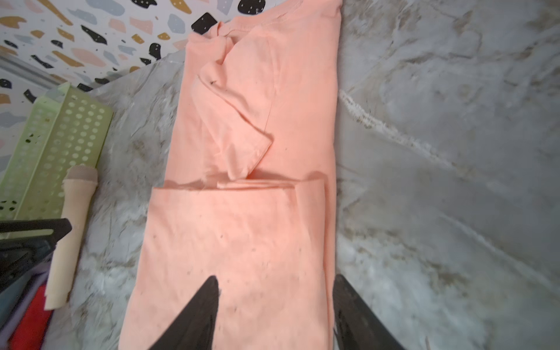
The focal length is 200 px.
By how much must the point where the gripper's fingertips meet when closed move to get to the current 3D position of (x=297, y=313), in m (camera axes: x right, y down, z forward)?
(0.021, 0.066, 0.080)

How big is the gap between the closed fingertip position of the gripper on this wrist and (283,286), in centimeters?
10.1

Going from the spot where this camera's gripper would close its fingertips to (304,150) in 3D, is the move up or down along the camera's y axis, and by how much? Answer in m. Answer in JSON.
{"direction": "up", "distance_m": 0.072}

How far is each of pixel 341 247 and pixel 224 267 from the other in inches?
4.84

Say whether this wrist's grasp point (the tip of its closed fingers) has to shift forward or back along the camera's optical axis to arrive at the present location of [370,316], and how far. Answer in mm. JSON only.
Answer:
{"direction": "back", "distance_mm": 26}

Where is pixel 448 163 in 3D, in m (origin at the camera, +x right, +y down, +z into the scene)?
(0.135, -0.007, 0.153)

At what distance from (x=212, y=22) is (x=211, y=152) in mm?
243

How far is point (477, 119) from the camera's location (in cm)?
15.2

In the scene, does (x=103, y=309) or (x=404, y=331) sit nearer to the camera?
(x=404, y=331)

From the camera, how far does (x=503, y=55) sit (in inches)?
6.08

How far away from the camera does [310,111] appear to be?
0.691 ft

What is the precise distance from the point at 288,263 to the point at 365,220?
0.255 feet

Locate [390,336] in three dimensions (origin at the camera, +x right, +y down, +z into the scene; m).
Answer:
(0.035, 0.047, 0.061)

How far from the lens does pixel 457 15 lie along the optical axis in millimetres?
177

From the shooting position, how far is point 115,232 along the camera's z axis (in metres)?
0.334

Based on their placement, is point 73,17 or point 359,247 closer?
point 359,247

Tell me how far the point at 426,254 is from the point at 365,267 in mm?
44

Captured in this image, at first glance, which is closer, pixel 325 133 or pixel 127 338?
pixel 325 133

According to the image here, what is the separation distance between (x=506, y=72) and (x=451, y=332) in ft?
0.598

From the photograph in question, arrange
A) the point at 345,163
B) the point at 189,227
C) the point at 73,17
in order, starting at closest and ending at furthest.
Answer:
the point at 345,163
the point at 189,227
the point at 73,17

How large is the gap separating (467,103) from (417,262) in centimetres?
12.5

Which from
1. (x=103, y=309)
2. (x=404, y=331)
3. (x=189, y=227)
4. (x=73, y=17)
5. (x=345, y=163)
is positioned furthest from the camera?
(x=73, y=17)

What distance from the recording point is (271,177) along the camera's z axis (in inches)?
8.59

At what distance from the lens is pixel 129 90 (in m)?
0.446

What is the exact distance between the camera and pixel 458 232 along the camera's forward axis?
14.0cm

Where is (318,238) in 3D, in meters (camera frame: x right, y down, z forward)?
(0.036, 0.052, 0.165)

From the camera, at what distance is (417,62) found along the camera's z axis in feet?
0.597
